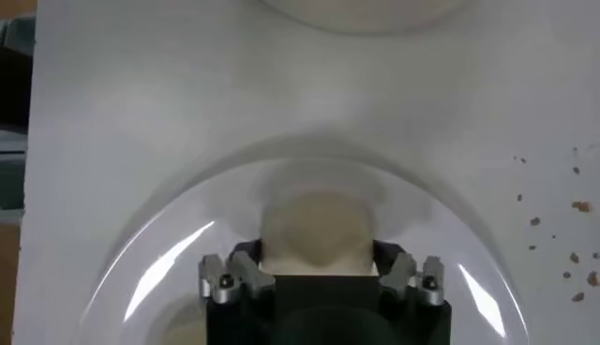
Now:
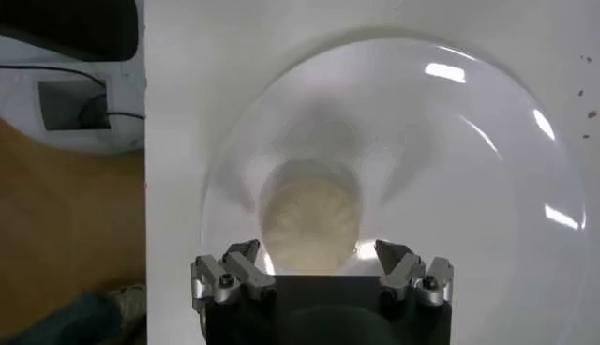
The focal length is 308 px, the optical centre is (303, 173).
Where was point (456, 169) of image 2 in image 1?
hidden
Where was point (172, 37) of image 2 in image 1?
[60, 154]
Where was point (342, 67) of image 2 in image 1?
[240, 185]
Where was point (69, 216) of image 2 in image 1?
hidden
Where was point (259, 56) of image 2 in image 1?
[155, 172]
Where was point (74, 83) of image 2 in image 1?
hidden
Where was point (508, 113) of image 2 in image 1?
[437, 229]
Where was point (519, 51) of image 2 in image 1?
[446, 153]
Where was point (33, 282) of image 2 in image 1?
out of view
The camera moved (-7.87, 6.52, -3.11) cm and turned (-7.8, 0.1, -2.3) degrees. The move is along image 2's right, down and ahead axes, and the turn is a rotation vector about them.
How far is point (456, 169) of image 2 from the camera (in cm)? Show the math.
Match in image 1: hidden, so can't triangulate
Depth by eye ≈ 27.2 cm
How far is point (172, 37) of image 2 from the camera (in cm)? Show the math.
Match in image 1: (60, 154)
Lens distortion: small
With the camera's turn undone = (60, 154) rotated by (7.8, -0.1, 2.3) degrees = (56, 101)
Parallax in x = 56 - 172 = -116 px
Pixels from centre = 56 - 303 = -247 px
Depth = (focal length * move right - pixels from centre * move ahead) / parallax = (308 * (-7.87) - (-247) * (-3.11)) / (-116) = (-2423.96 - 768.17) / (-116) = -3192.13 / (-116) = 27.5 cm
